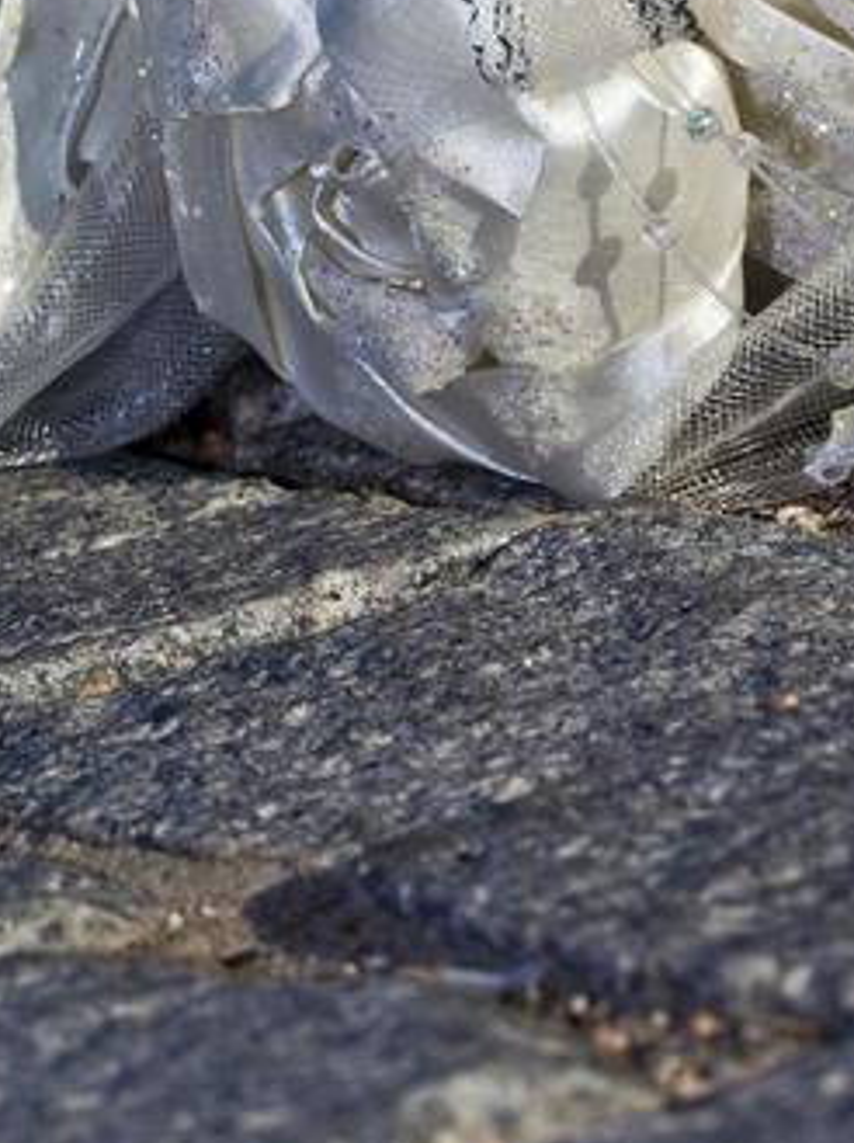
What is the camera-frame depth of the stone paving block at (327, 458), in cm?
124.3
